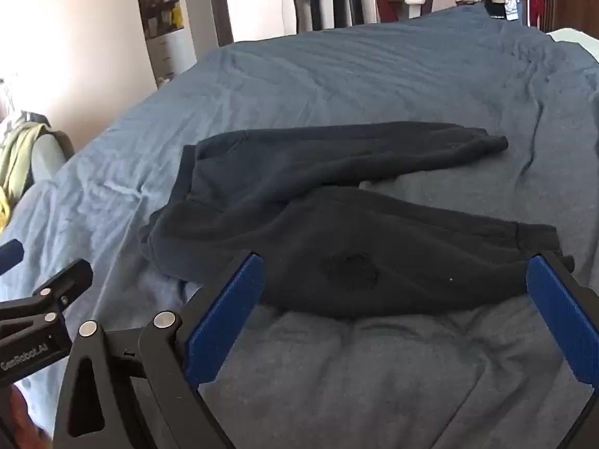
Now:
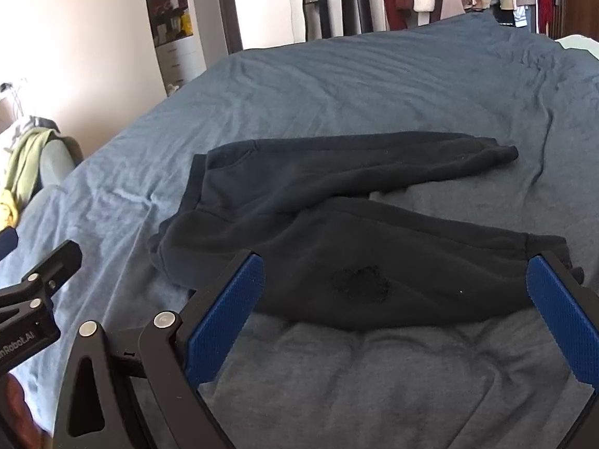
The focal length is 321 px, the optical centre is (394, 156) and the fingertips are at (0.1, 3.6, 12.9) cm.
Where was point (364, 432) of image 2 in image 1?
[356, 419]
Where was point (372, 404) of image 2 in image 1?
[364, 392]
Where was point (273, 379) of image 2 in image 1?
[263, 367]
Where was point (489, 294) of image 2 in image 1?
[480, 280]
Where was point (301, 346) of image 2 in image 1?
[291, 335]
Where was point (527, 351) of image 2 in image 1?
[518, 338]
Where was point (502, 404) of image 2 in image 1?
[495, 392]
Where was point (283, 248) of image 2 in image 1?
[273, 236]
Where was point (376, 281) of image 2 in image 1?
[366, 268]
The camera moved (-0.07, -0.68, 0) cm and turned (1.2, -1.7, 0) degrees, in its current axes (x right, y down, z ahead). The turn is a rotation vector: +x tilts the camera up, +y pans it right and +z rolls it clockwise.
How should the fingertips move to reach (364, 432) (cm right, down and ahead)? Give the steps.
In image 1: (356, 419)
Lens distortion: too large to triangulate
Depth by eye ≈ 17.0 cm
Right of the camera ≈ -2.2 cm
Down from the camera ≈ 20.3 cm
Offset = (right, down, depth) − fingertips = (-2.2, 20.3, 17.0) − (0.1, 3.6, 12.9) = (-2.3, 16.7, 4.1) cm
Between the fingers? no
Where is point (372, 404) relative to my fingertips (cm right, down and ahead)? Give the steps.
In image 1: (364, 392)
Lens distortion: too large to triangulate
Depth by eye ≈ 19.2 cm
Right of the camera ≈ -1.7 cm
Down from the camera ≈ 19.1 cm
Offset = (right, down, depth) − fingertips = (-1.7, 19.1, 19.2) − (0.1, 3.6, 12.9) = (-1.8, 15.5, 6.3) cm
Between the fingers? no
